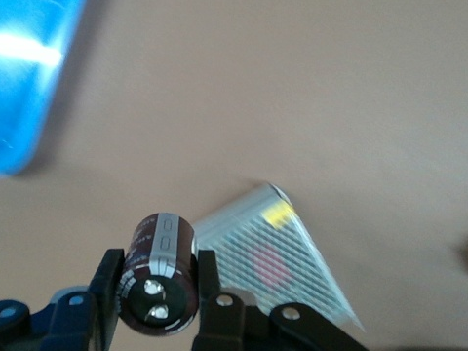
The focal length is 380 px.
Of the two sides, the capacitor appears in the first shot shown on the left.
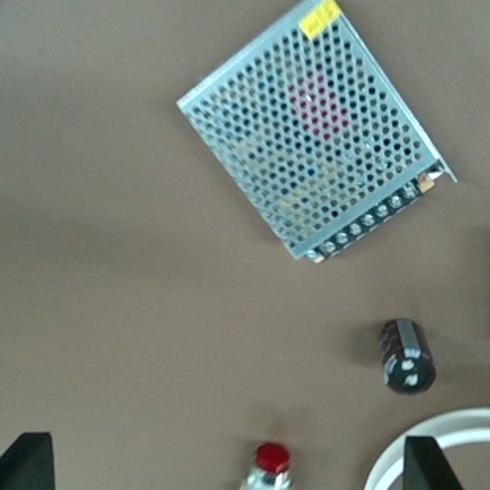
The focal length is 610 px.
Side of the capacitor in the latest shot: right.
